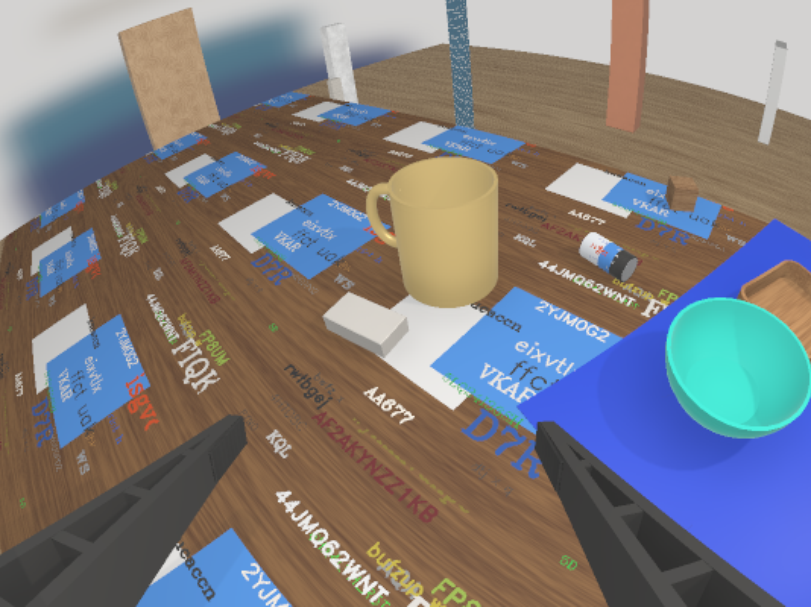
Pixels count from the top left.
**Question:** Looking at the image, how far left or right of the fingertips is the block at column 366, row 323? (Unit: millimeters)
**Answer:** 31 millimetres to the left.

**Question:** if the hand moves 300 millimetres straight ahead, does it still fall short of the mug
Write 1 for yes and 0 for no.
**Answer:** 0

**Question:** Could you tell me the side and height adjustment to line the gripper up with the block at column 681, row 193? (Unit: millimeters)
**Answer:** 301 millimetres to the right; 99 millimetres up.

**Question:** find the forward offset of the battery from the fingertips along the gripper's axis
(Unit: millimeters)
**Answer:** About 234 millimetres.

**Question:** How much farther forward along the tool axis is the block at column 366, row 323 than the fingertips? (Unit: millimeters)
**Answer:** About 207 millimetres.

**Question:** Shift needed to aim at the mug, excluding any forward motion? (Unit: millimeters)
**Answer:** 27 millimetres to the right; 54 millimetres up.

